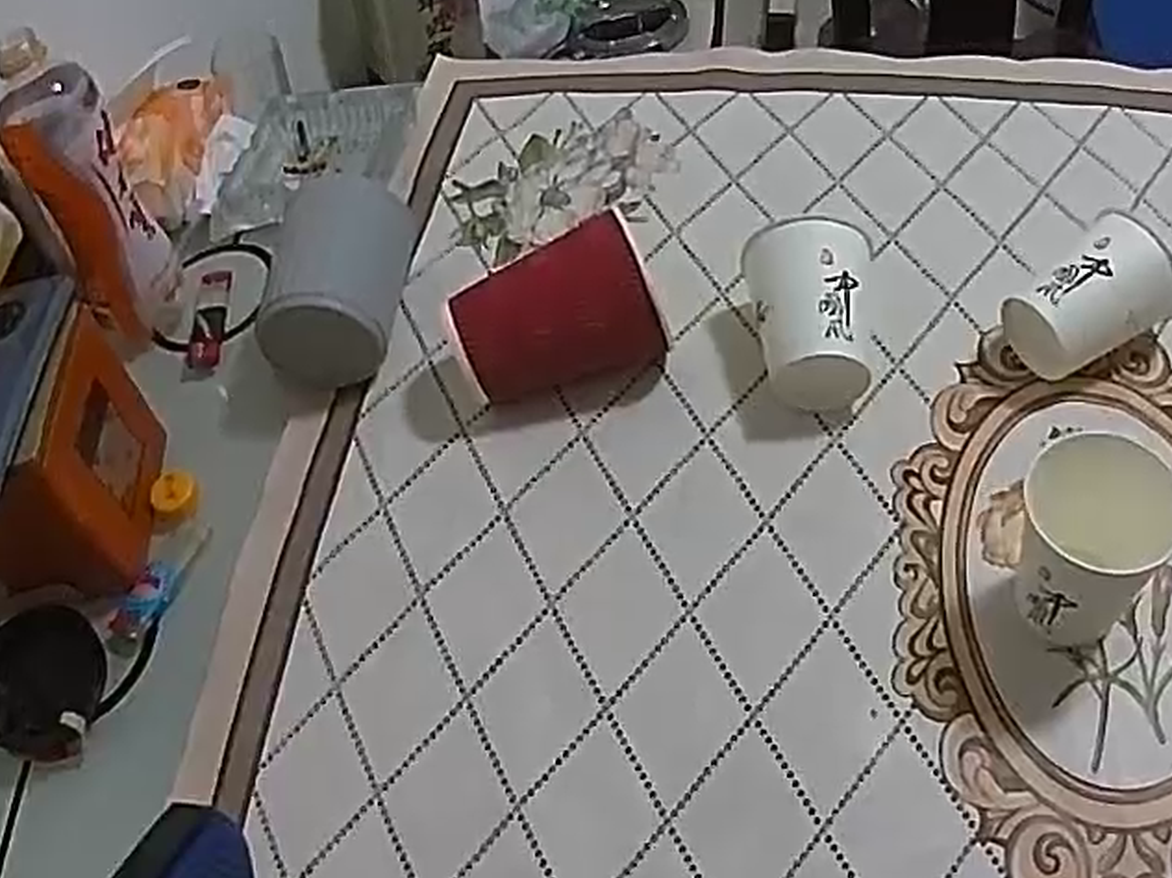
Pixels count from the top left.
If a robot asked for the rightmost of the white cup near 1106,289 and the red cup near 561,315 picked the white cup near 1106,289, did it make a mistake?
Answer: no
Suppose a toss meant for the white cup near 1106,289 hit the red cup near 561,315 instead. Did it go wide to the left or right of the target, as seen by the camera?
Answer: left
